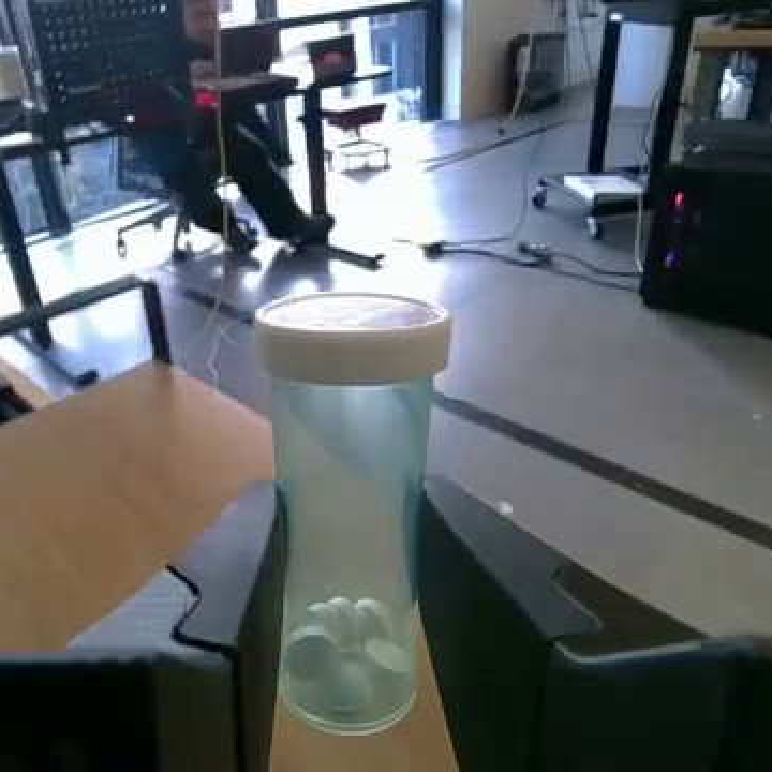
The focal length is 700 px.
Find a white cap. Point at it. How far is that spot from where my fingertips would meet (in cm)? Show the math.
Where the fingertips would meet: at (354, 507), depth ≈ 10.9 cm
White cap: at (342, 339), depth ≈ 8.0 cm
Ahead = object depth - fingertip depth = 8.0 - 10.9 = -2.9 cm
Right of the fingertips ≈ -0.4 cm
Down from the fingertips ≈ -2.4 cm
Total distance = √(ahead² + right² + down²) = √((-2.9)² + (-0.4)² + (-2.4)²) = 3.8 cm
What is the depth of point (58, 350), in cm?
253.1
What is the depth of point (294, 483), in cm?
9.3
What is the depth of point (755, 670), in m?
0.04
